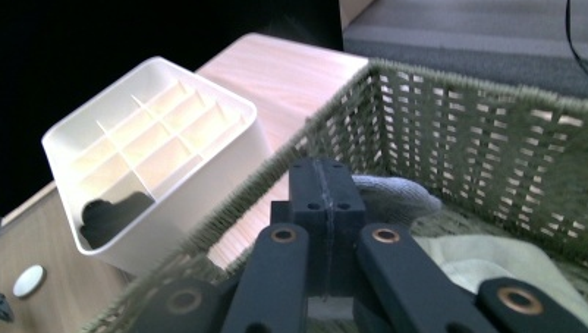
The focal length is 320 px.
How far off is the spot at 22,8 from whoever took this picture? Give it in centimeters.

Approximately 93.2 centimeters.

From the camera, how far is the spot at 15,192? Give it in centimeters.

Looks like 110.0 centimeters.

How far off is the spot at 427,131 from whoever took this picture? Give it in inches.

About 9.1 inches from the camera.

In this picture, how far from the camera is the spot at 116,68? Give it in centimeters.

117.4 centimeters.

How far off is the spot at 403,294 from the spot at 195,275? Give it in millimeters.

That's roughly 158 millimeters.

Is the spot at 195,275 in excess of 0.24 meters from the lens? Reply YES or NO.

NO

